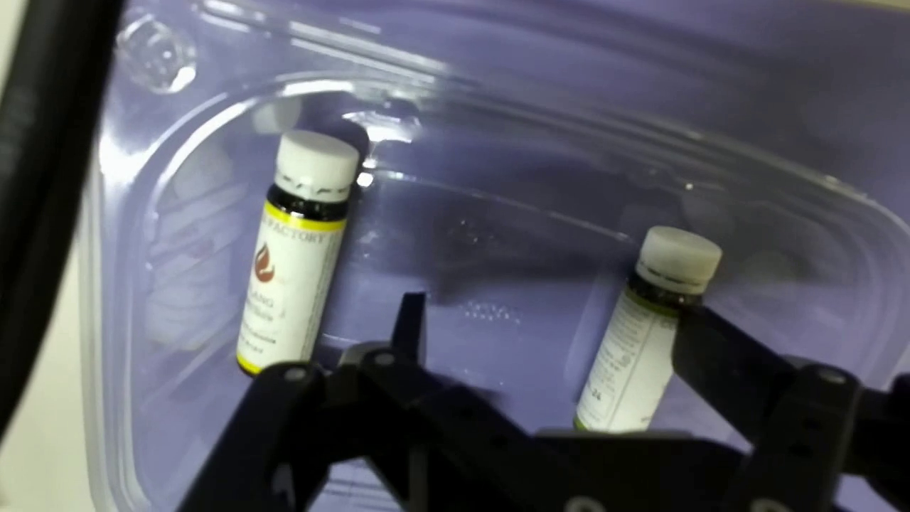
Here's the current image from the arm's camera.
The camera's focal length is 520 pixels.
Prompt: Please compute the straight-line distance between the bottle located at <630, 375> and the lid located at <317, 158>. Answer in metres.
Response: 0.115

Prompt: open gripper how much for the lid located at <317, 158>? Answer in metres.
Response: 0.022

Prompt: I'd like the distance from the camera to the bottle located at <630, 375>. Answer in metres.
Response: 0.163

